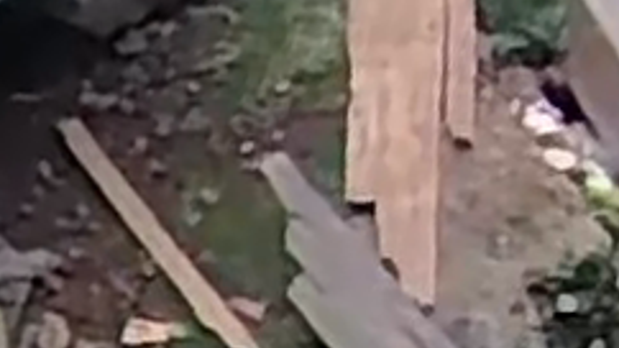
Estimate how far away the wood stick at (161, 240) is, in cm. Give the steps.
Opposite edges: (60, 121), (250, 347)
Physical size ≈ 13.7 cm
Size in the image = sqrt((250 - 60)^2 + (347 - 121)^2) = 295 px
Focal length ≈ 1820 px
Depth = focal length * physical size / size in the image = 1820 * 13.7 / 295 = 84.5 cm
